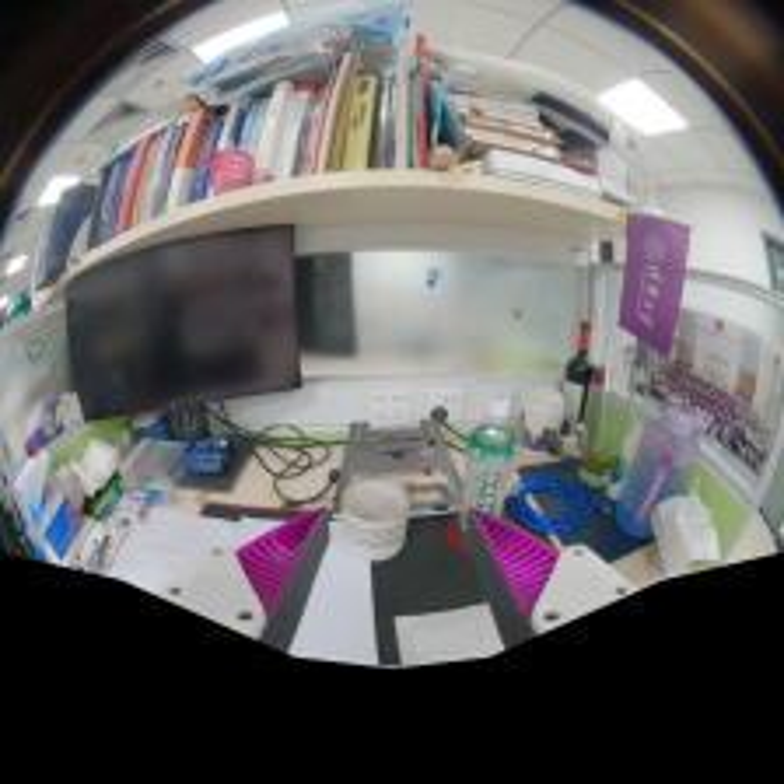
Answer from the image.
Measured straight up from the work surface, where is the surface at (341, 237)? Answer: 444 mm
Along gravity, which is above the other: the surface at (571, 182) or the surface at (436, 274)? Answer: the surface at (571, 182)
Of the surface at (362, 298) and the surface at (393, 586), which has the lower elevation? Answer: the surface at (393, 586)
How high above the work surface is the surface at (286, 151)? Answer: 565 mm
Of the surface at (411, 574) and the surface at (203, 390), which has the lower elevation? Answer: the surface at (411, 574)
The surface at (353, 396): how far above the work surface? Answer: 115 mm
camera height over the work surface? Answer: 343 mm
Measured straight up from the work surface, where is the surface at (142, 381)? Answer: 219 mm
